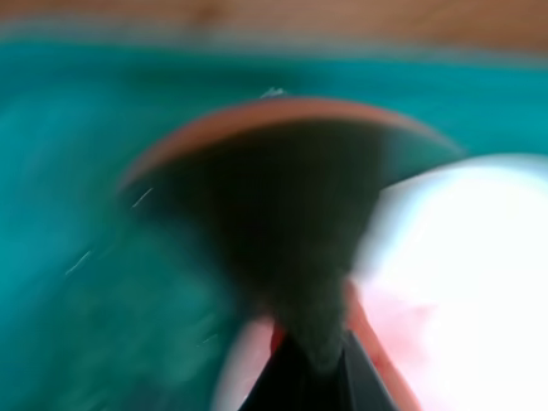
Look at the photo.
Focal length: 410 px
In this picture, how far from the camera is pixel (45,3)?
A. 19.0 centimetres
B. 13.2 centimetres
B
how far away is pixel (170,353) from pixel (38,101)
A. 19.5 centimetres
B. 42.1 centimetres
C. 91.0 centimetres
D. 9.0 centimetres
D
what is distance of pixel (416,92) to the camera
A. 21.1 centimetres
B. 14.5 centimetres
B
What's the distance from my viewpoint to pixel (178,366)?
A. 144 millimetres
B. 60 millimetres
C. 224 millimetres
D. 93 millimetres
A
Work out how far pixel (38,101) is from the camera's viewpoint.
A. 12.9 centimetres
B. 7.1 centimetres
A
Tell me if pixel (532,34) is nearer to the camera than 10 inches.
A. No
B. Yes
B
